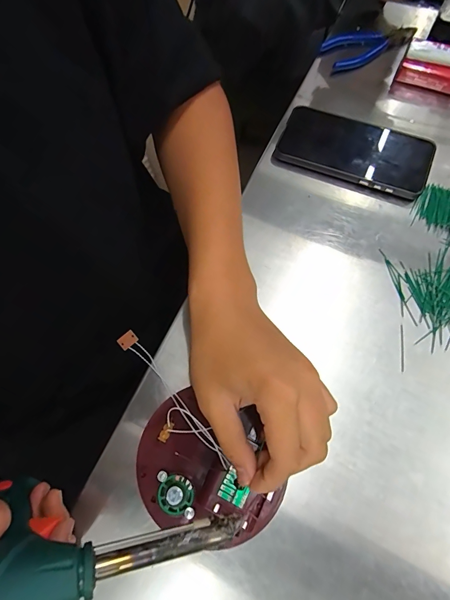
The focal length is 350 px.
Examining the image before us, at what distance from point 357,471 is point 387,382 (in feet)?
0.268

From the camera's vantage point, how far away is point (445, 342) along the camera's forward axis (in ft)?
1.049

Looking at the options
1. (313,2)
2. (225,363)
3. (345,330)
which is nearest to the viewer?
(225,363)

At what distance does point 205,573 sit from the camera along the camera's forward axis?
269 millimetres

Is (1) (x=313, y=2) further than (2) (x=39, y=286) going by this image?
Yes

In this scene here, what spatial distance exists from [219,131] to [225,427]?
0.837 ft

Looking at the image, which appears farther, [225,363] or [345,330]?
[345,330]

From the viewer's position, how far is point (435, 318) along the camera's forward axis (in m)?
0.328

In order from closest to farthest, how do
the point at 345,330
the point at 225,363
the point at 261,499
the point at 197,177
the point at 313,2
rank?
the point at 225,363, the point at 261,499, the point at 197,177, the point at 345,330, the point at 313,2

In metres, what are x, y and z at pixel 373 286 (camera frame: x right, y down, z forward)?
(0.147, -0.013, 0.345)

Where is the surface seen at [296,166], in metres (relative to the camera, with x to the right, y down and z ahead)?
(0.081, -0.152, 0.396)

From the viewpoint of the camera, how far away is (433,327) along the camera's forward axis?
0.326 meters

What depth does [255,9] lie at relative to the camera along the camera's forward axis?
1.717ft

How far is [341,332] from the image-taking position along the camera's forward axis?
0.330 meters

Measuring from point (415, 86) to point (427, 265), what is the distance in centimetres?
24.7

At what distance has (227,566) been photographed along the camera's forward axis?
0.883ft

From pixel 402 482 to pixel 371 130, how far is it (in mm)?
354

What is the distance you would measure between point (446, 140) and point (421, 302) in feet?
1.329

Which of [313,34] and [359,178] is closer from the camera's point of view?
[359,178]

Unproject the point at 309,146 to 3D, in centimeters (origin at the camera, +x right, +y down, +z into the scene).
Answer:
(9.4, -17.2, 39.0)

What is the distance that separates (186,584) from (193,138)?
35.9cm

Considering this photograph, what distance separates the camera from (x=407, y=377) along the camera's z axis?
31.3cm

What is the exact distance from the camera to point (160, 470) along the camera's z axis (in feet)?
0.922
